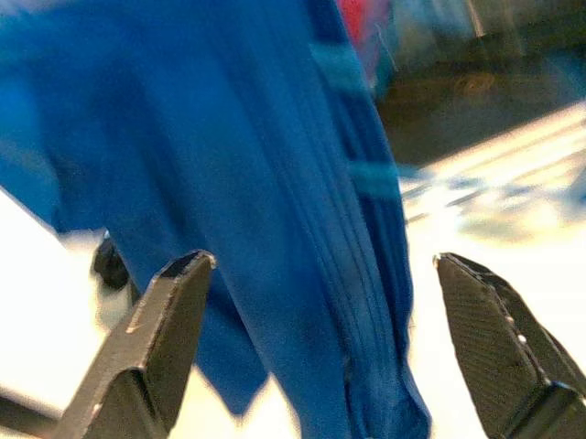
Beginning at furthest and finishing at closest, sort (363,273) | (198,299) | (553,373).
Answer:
(363,273), (198,299), (553,373)

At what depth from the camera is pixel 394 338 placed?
150mm

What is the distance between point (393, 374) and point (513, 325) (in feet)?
0.312

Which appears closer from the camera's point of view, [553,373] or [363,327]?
[553,373]

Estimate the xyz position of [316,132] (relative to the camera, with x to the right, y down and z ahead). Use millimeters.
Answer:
(6, -26, 112)

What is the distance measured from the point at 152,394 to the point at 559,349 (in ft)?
0.258

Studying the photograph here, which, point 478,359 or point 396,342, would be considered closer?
point 478,359

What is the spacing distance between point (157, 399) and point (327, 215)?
2.88 inches

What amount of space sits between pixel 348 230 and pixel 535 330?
0.063m

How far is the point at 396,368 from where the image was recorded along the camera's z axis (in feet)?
0.517

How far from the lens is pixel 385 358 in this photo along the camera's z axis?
6.11 inches

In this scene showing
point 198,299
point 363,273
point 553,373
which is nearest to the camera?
point 553,373

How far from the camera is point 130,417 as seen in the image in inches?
2.64

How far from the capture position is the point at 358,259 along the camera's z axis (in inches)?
5.17

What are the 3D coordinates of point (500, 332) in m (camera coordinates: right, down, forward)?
(0.044, 0.025, 0.079)

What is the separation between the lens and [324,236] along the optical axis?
127 millimetres

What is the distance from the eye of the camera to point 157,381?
71mm

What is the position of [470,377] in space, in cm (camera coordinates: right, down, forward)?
(4.5, 4.1, 9.4)

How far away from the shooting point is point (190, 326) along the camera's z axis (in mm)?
89

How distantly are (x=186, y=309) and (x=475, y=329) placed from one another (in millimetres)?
70

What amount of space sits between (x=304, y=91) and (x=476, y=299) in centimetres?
7.3

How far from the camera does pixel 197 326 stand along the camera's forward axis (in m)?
0.095
